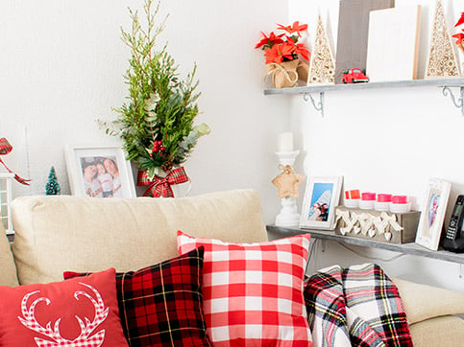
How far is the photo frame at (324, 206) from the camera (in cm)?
371.9
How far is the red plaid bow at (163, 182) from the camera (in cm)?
342.6
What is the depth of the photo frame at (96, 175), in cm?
340.4
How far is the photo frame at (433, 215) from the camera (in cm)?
323.6
